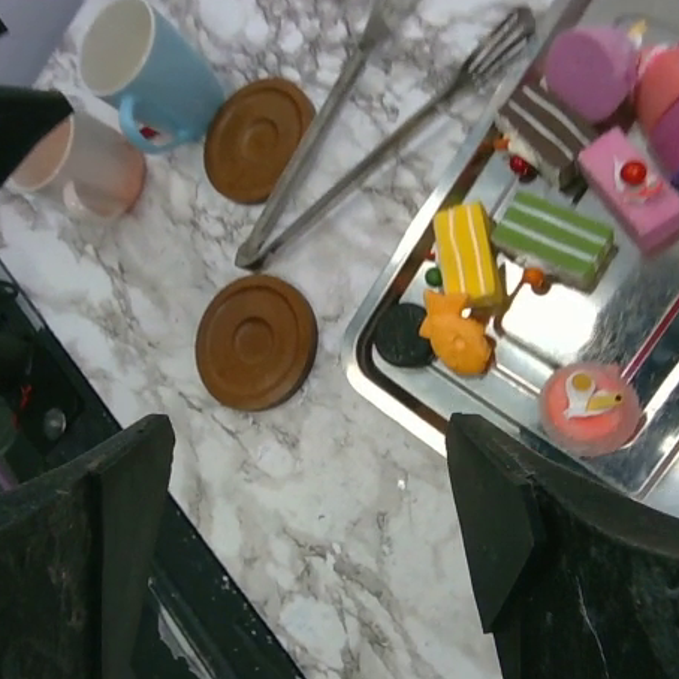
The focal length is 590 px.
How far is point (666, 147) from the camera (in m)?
0.333
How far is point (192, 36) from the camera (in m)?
0.560
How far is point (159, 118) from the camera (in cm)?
47.9
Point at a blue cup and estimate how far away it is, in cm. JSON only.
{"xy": [118, 45], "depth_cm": 48.6}
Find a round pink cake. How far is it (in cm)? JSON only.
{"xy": [597, 434], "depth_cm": 32.8}
